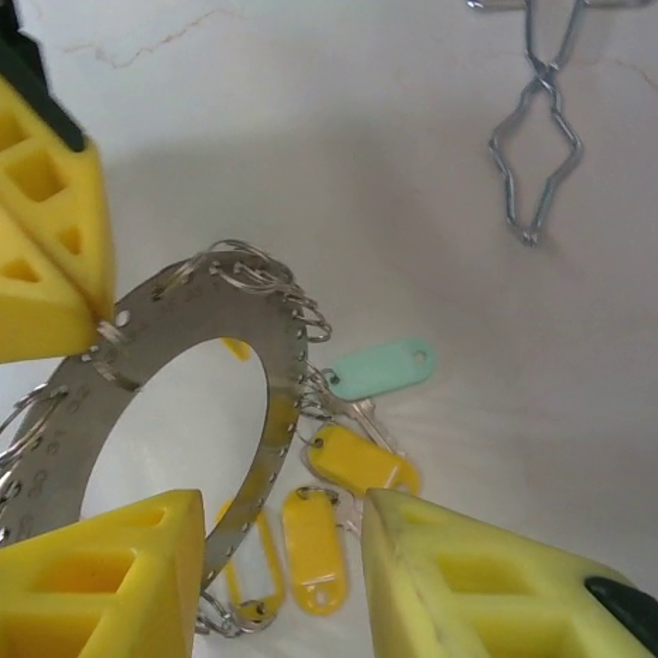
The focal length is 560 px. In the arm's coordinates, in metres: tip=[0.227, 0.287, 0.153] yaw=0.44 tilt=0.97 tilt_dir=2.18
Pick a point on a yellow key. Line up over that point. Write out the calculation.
Yellow key: pixel (260, 609)
Going straight down, the gripper lands at: (367, 571)
Error right in the picture ≈ -0.043 m
Error up in the picture ≈ -0.014 m
Picture right, in the arm's axes = (cos(yaw), sin(yaw)) = (cos(0.44), sin(0.44)) = (0.905, 0.426)
Picture up, in the arm's axes = (-sin(yaw), cos(yaw)) = (-0.426, 0.905)
Move = error right × picture right + error up × picture up = -0.043 × (0.905, 0.426) + (-0.014) × (-0.426, 0.905) = (-0.033, -0.031) m
New position = tip + move = (0.227, 0.287) + (-0.033, -0.031) = (0.194, 0.256) m
Length of the move = √((-0.033)² + (-0.031)²) = 0.045 m
Lined up already (within 0.02 m)? 0.045 ≥ 0.02, so no
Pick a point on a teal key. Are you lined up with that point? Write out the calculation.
Teal key: pixel (389, 367)
Going straight down, the gripper lands at: (367, 571)
Error right in the picture ≈ 0.016 m
Error up in the picture ≈ 0.083 m
Picture right, in the arm's axes = (cos(yaw), sin(yaw)) = (cos(0.44), sin(0.44)) = (0.905, 0.426)
Picture up, in the arm's axes = (-sin(yaw), cos(yaw)) = (-0.426, 0.905)
Move = error right × picture right + error up × picture up = 0.016 × (0.905, 0.426) + 0.083 × (-0.426, 0.905) = (-0.021, 0.082) m
New position = tip + move = (0.227, 0.287) + (-0.021, 0.082) = (0.206, 0.369) m
Length of the move = √((-0.021)² + 0.082²) = 0.085 m
Lined up (within 0.02 m)? 0.085 ≥ 0.02, so no
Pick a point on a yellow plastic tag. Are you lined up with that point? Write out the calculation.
Yellow plastic tag: pixel (345, 459)
Going straight down, the gripper lands at: (367, 571)
Error right in the picture ≈ -0.005 m
Error up in the picture ≈ 0.042 m
Picture right, in the arm's axes = (cos(yaw), sin(yaw)) = (cos(0.44), sin(0.44)) = (0.905, 0.426)
Picture up, in the arm's axes = (-sin(yaw), cos(yaw)) = (-0.426, 0.905)
Move = error right × picture right + error up × picture up = -0.005 × (0.905, 0.426) + 0.042 × (-0.426, 0.905) = (-0.022, 0.036) m
New position = tip + move = (0.227, 0.287) + (-0.022, 0.036) = (0.205, 0.323) m
Length of the move = √((-0.022)² + 0.036²) = 0.042 m
Lined up (within 0.02 m)? 0.042 ≥ 0.02, so no
